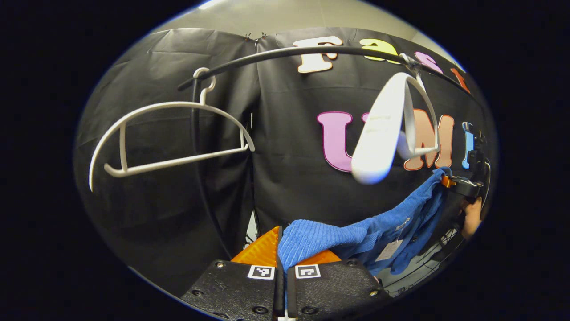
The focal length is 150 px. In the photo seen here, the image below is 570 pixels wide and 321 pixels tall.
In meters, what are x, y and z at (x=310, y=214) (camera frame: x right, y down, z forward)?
(0.129, 0.293, 0.666)

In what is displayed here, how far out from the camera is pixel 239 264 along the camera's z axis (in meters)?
0.062

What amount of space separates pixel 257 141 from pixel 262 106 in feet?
0.709

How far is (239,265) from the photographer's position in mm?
61

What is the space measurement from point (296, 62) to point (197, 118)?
2.292ft

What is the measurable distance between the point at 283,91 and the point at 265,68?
24.2 centimetres

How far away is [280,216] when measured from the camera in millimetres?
726

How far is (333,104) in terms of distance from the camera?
1.822 feet

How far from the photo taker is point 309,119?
610 mm

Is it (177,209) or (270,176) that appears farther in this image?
(270,176)

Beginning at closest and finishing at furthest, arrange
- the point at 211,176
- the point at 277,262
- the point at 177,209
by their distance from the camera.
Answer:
1. the point at 277,262
2. the point at 177,209
3. the point at 211,176

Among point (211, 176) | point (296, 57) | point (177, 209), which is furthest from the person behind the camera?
point (296, 57)

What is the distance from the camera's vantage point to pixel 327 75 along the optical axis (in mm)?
543

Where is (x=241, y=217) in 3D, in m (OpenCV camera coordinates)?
(-0.235, 0.337, 0.694)

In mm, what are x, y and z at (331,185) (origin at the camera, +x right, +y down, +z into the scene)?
(210, 117, 611)

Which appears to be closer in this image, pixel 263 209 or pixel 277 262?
pixel 277 262

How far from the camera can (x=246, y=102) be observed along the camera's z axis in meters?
0.612

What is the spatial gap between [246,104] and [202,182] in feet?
1.759

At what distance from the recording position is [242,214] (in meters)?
0.700

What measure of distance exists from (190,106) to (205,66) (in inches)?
20.69

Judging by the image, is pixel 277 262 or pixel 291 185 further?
pixel 291 185

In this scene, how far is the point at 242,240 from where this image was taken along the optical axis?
689mm

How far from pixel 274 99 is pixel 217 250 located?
2.935 feet
